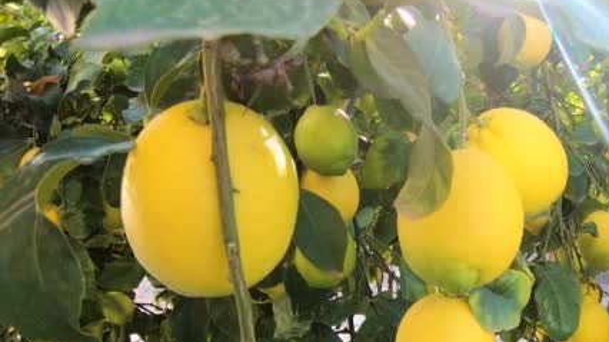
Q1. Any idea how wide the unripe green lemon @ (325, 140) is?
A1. My estimate is 1.7 inches.

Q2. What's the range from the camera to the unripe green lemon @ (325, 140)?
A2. The unripe green lemon @ (325, 140) sits about 26.8 inches away.

